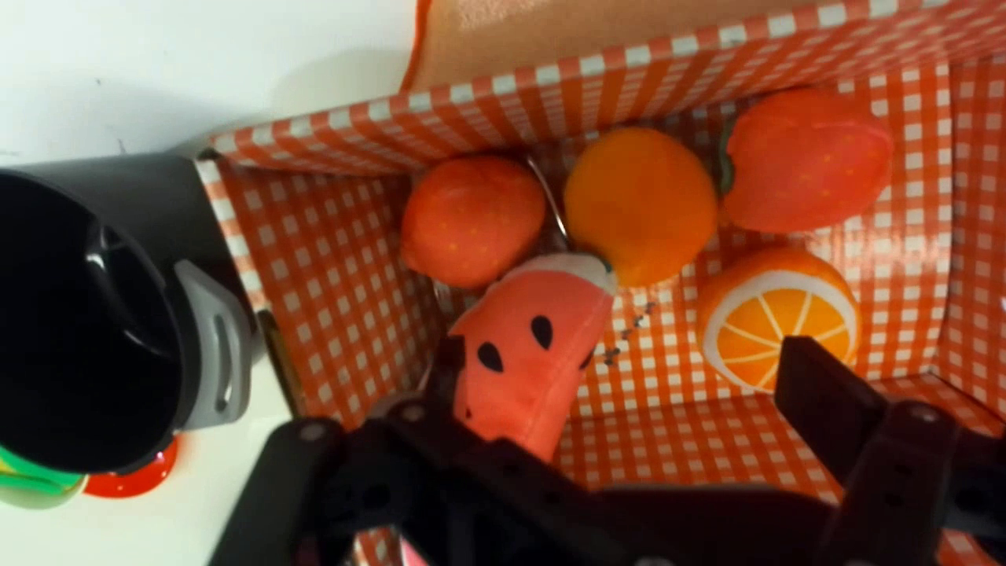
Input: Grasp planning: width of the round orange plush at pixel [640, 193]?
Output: Width-wise, the round orange plush at pixel [640, 193] comes in at 5.4 centimeters.
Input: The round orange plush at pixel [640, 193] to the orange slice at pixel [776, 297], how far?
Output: The vector from the round orange plush at pixel [640, 193] to the orange slice at pixel [776, 297] has a length of 6.1 centimeters.
